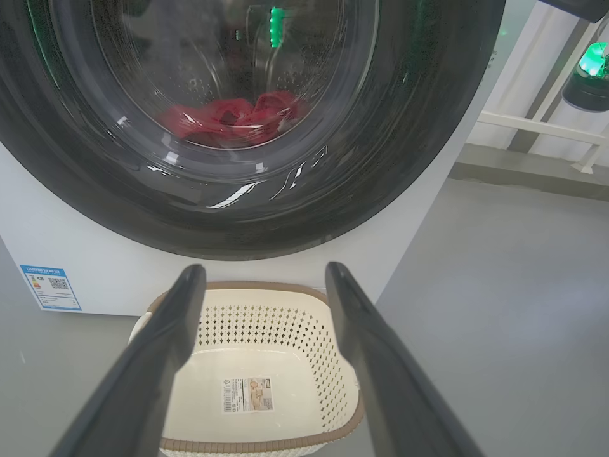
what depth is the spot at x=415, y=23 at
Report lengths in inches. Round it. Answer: 11 inches or so.
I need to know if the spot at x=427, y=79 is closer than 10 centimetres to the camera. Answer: no
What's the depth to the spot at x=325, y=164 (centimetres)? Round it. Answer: 35 centimetres.
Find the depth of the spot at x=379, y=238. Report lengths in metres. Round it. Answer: The camera is 0.46 metres from the spot at x=379, y=238.
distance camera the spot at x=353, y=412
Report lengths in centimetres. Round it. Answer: I'd say 36 centimetres.
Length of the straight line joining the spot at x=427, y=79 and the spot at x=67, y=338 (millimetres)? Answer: They're about 645 millimetres apart.
